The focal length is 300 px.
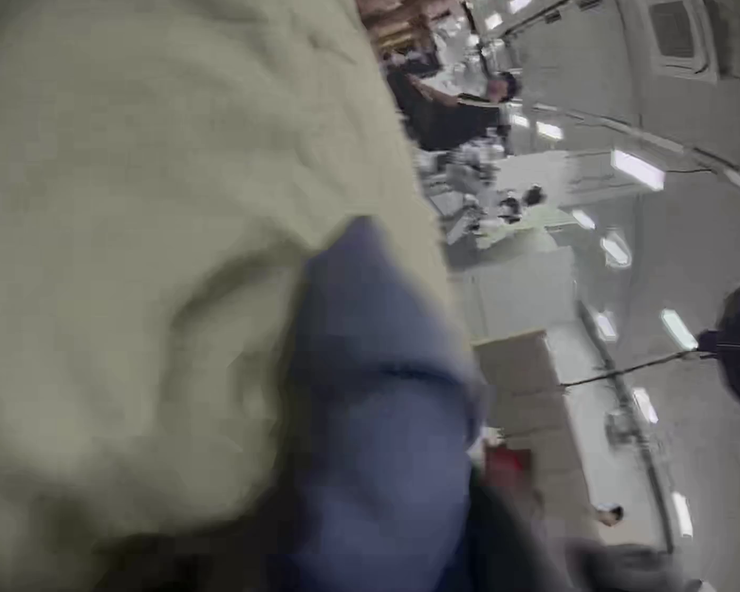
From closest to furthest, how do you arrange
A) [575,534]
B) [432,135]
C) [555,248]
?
1. [575,534]
2. [432,135]
3. [555,248]

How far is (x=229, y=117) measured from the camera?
0.306 ft

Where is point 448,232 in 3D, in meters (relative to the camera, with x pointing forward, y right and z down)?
(3.088, 0.824, -0.681)

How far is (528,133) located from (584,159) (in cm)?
200.5

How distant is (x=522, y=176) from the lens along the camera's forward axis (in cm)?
511.8

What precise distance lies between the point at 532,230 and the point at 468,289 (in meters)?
1.304

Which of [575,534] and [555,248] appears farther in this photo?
[555,248]

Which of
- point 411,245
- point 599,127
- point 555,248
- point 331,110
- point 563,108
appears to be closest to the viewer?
point 331,110

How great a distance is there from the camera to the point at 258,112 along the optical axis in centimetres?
11.1

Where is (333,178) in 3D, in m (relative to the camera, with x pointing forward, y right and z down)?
(0.178, -0.023, -0.073)

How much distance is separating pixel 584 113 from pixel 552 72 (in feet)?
5.189

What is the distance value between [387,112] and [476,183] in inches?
106.69

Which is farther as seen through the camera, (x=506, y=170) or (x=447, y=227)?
(x=506, y=170)

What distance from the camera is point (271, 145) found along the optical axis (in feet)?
0.392

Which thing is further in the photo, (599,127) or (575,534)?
(599,127)

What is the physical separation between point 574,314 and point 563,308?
0.192 meters

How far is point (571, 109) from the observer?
16.920ft

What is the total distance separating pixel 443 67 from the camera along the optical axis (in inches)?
215.33

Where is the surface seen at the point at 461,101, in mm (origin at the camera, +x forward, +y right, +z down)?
(1606, 549, -1247)

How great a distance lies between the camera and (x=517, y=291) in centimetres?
321.6

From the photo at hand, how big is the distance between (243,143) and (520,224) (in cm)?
410.8

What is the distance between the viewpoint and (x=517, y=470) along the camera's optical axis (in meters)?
0.725

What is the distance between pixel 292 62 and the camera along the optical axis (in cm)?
14.6
